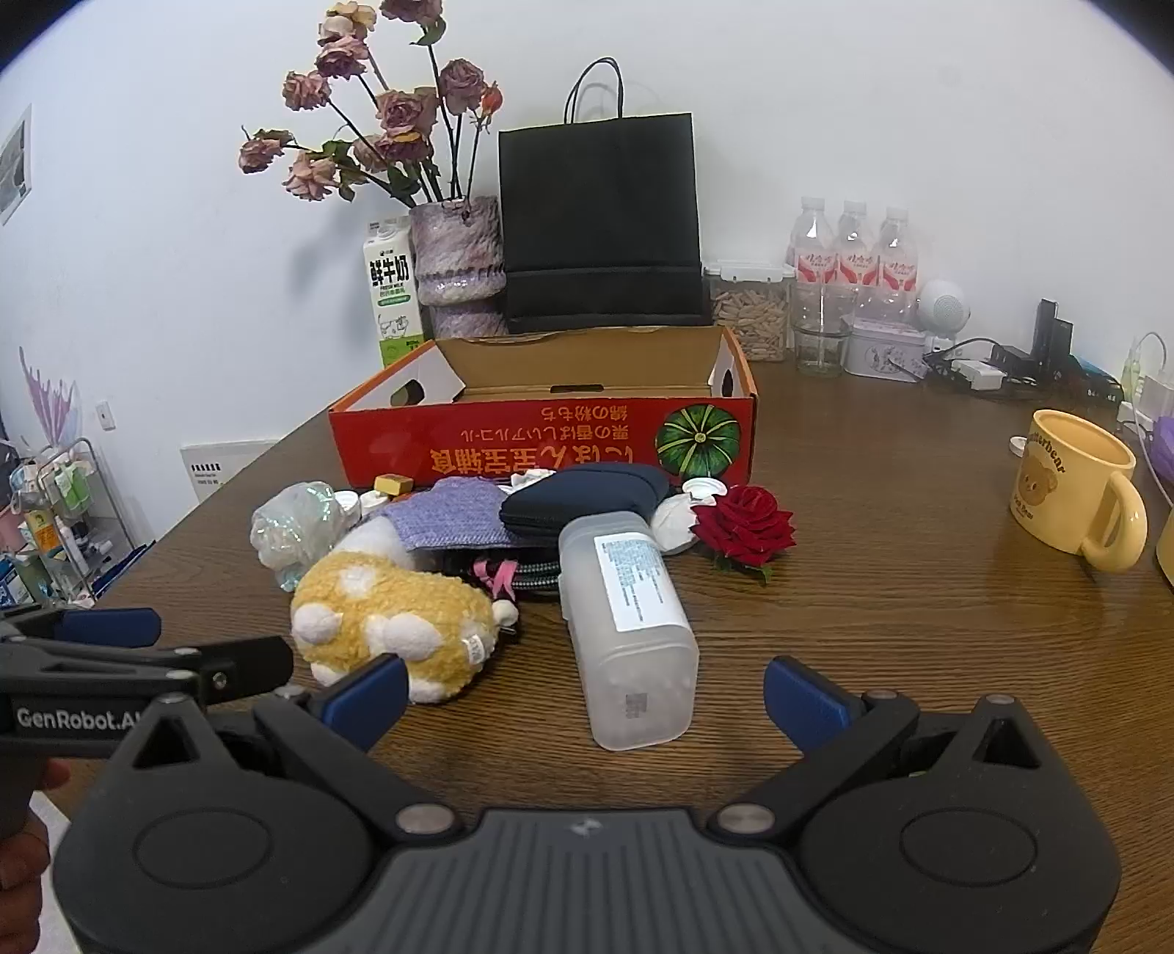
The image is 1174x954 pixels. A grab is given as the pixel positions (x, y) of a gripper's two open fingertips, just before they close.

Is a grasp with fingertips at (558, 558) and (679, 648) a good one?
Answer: No

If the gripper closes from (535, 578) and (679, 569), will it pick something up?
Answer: Yes

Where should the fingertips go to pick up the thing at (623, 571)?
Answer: [[547, 635], [690, 610]]

